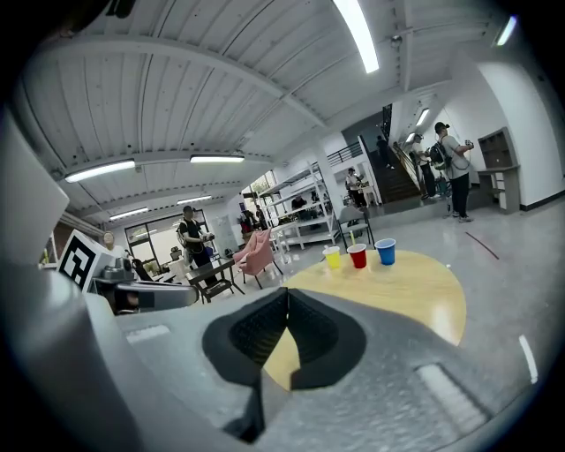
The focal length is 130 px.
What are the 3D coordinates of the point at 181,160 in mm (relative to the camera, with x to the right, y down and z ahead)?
(-2074, -1260, 2152)

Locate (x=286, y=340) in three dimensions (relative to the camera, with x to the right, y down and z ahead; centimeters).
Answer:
(0.5, 29.6, 27.2)

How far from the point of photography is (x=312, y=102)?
6.940ft

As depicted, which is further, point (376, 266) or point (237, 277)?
point (237, 277)

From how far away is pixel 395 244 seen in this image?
1822mm

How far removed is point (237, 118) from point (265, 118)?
0.56 meters

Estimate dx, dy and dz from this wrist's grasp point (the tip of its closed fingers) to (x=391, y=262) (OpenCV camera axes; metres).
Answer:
(0.389, 0.089, 0.286)

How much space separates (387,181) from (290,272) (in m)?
5.13

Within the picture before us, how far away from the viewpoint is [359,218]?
219.0 centimetres

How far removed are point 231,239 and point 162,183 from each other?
12.810 feet

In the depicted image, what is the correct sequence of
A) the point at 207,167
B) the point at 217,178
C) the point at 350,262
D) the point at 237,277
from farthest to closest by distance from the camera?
the point at 217,178, the point at 207,167, the point at 237,277, the point at 350,262

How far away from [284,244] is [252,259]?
84.72 inches

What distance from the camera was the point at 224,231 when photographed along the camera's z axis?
6040mm

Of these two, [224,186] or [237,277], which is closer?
[237,277]

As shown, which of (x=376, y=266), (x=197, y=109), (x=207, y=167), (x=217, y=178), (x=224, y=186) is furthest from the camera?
(x=224, y=186)

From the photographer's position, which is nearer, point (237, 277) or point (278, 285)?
point (278, 285)

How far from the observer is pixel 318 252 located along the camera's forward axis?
287.3 cm

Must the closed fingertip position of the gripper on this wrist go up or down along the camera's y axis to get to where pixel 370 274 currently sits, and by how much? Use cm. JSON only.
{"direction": "down", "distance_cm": 12.9}

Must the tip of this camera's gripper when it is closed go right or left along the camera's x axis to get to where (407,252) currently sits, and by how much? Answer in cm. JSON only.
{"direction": "right", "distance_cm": 48.4}

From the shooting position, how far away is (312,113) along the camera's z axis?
2.31 metres

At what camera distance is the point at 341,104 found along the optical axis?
2.27 m

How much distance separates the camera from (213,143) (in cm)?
242.7

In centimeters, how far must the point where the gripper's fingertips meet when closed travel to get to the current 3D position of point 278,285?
214.7

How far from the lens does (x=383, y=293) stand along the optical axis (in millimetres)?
296

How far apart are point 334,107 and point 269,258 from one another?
3.50 metres

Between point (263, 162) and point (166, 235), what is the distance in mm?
5172

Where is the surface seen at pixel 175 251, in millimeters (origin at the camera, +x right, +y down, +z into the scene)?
(-4488, 1166, 4534)
